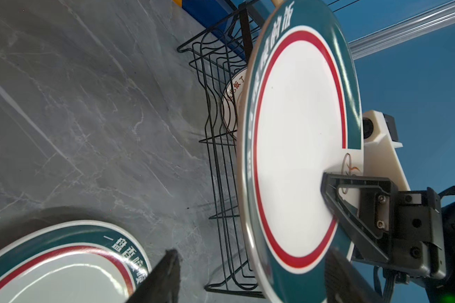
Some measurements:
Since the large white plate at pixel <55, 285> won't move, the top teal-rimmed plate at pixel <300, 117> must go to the left in the image to meet it.
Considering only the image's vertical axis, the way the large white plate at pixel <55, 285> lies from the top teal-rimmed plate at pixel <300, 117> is down.
